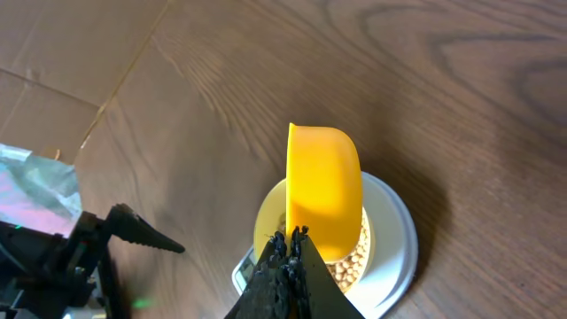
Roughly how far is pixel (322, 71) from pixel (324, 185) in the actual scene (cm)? 33.0
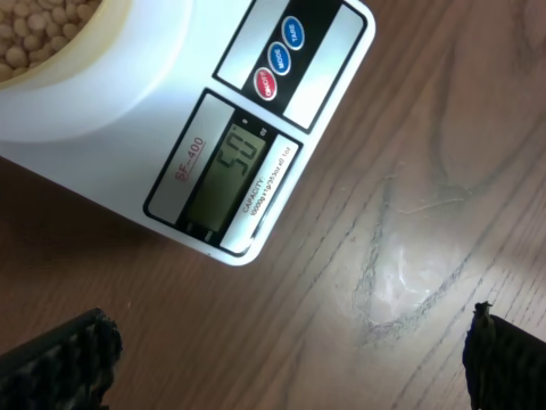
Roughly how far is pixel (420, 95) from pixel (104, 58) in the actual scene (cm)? 16.4
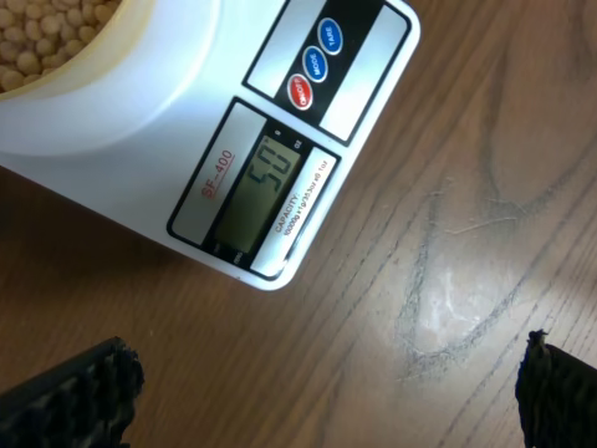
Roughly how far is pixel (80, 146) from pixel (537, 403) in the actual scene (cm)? 17.5
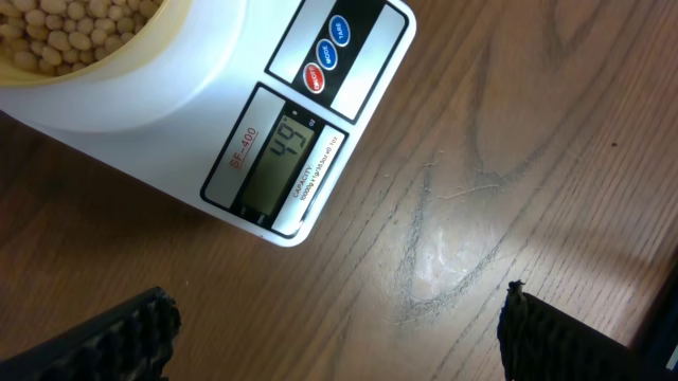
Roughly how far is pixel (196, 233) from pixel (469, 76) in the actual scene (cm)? 19.2
